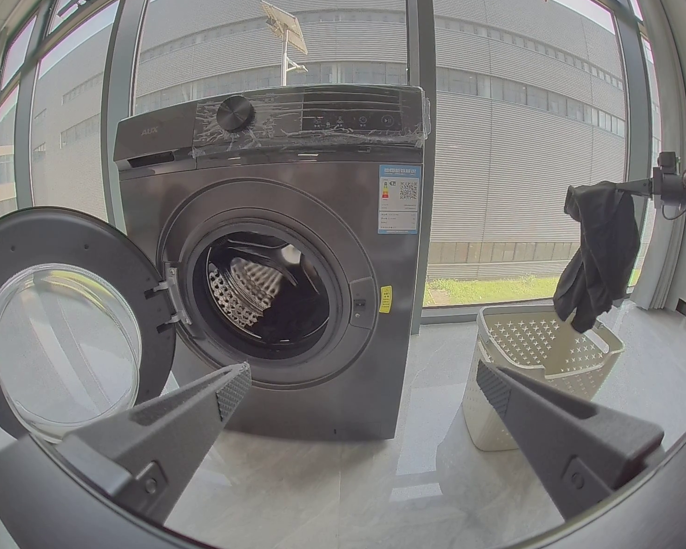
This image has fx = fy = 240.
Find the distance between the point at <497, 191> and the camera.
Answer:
Roughly 0.903 meters.
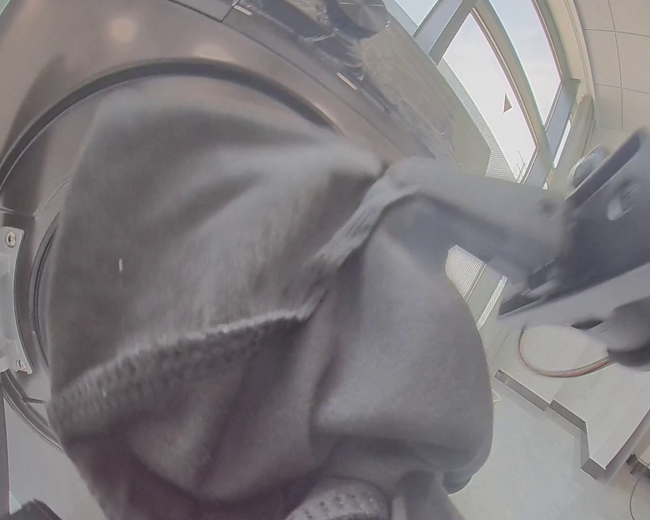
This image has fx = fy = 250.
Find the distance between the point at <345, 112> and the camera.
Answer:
Roughly 0.218 meters.
